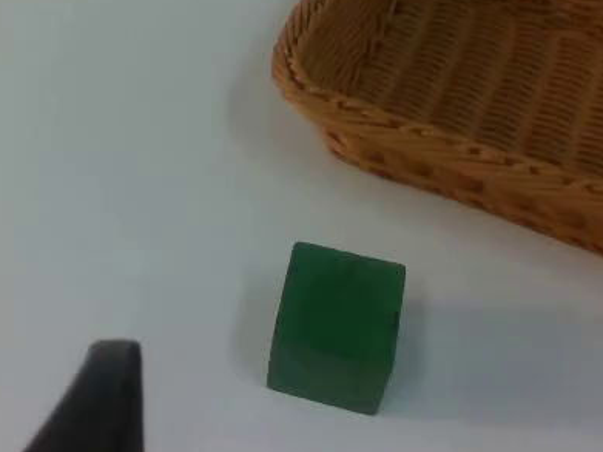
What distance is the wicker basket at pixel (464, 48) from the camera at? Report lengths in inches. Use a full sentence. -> The camera sees the wicker basket at pixel (464, 48) at a depth of 21.0 in.
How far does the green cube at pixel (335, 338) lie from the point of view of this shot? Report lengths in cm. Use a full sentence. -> In camera coordinates, the green cube at pixel (335, 338) has a depth of 37.7 cm.
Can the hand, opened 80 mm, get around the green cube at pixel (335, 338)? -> Yep.
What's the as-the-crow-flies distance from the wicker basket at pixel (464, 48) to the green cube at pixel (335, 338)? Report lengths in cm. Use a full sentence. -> The vector from the wicker basket at pixel (464, 48) to the green cube at pixel (335, 338) has a length of 22.7 cm.
